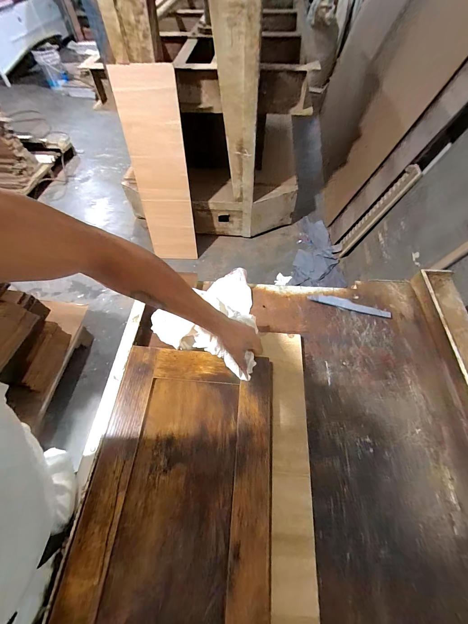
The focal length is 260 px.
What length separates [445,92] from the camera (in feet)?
4.158

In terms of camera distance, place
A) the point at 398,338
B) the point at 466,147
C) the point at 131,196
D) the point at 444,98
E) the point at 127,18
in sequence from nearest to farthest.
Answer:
the point at 398,338 → the point at 127,18 → the point at 466,147 → the point at 444,98 → the point at 131,196

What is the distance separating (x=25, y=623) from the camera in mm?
348

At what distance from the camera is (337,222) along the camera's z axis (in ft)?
6.547

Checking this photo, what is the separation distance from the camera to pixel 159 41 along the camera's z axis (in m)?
1.144

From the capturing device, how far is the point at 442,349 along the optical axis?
0.589 metres

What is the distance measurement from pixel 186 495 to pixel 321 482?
24.8cm

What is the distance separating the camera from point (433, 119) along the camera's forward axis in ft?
4.460

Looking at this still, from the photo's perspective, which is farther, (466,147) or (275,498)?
(466,147)

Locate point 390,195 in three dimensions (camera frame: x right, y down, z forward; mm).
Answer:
(897, -667, 1471)

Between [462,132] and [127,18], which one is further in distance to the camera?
[462,132]

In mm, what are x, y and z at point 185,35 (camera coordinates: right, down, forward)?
(-296, -1689, 1572)

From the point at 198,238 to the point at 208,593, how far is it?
6.286 feet

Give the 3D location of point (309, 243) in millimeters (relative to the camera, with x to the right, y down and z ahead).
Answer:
(563, -513, 1916)

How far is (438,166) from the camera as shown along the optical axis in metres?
1.237

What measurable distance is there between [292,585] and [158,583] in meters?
0.205

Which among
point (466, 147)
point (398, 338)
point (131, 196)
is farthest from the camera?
point (131, 196)

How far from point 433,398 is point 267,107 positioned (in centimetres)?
168.5

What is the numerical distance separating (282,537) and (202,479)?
163mm

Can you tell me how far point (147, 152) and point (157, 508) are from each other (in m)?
1.594

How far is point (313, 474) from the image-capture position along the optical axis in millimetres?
489

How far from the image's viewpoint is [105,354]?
154.2 centimetres

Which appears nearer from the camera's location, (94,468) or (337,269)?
(94,468)
